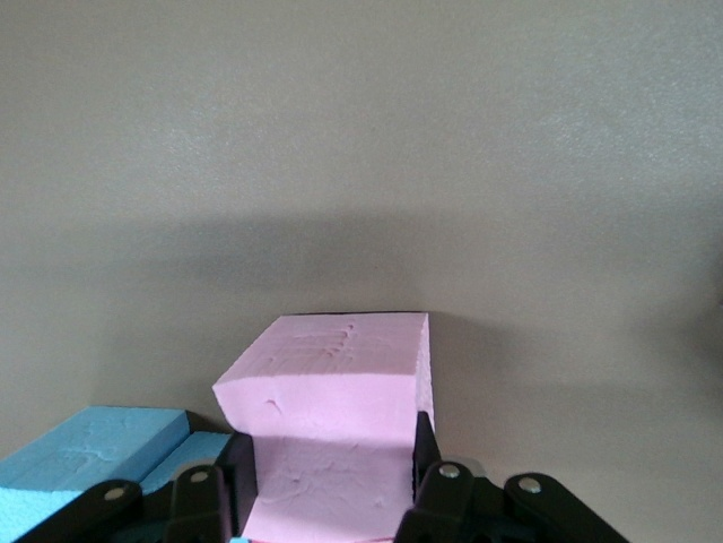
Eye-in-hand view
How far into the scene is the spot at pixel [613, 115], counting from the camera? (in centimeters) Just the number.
15.4

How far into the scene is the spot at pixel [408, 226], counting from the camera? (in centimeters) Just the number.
17.6

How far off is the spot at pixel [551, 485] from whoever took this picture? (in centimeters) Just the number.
10.6

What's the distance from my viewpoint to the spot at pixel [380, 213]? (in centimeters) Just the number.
17.8

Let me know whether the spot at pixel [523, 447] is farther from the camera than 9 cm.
Yes

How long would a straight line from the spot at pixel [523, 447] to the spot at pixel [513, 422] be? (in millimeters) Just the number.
12

